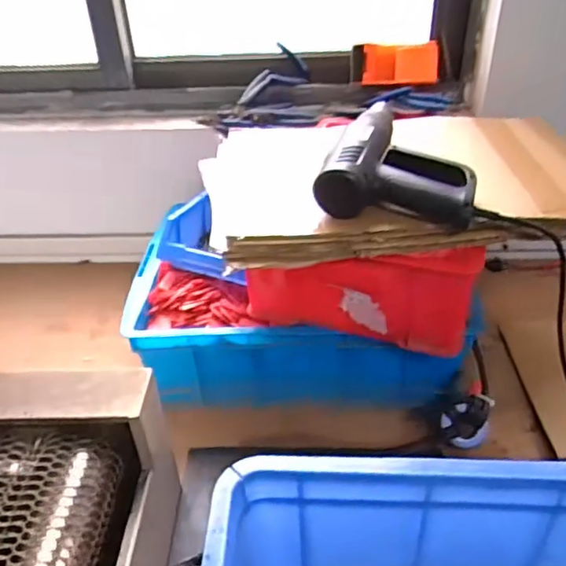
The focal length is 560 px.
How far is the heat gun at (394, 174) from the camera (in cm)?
69.9
